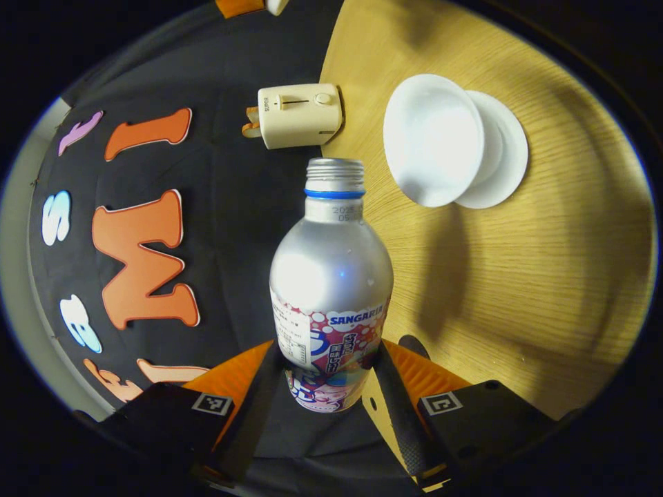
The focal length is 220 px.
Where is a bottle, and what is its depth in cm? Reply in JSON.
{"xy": [331, 281], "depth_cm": 8.3}
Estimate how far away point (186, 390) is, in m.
0.06
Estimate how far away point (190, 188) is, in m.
0.44
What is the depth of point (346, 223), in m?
0.09
